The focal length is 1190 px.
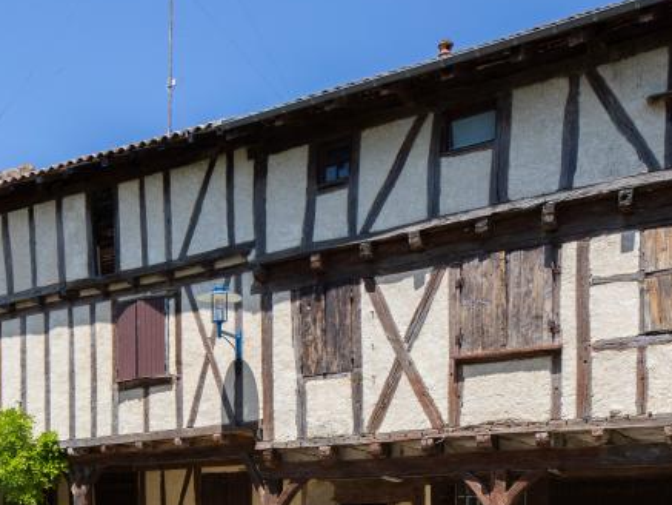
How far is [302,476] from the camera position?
15804 mm

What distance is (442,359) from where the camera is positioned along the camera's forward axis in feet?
47.9

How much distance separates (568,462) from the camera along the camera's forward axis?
1362 centimetres

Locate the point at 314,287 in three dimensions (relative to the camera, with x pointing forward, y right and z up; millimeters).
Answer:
(15881, -296, -461)

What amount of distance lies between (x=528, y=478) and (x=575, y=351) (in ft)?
5.02

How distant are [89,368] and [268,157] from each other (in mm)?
4553

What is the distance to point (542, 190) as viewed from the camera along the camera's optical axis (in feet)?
46.3

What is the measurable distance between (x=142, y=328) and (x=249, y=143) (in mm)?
3230

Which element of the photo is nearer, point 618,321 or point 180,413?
point 618,321

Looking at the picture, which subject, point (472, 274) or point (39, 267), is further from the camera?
point (39, 267)

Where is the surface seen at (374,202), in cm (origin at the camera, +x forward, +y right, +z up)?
(1544, 47, 63)

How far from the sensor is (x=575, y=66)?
552 inches

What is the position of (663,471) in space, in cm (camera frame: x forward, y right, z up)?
(1507, 392, -267)

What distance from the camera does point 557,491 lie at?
15901 millimetres

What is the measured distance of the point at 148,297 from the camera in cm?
1752

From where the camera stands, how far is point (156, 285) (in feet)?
57.8

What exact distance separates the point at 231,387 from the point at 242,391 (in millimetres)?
189

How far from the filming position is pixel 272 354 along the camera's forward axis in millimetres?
16267

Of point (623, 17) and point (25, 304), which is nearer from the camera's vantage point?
point (623, 17)

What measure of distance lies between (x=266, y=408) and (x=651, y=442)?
17.0 ft

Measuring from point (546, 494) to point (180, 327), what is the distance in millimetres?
5522
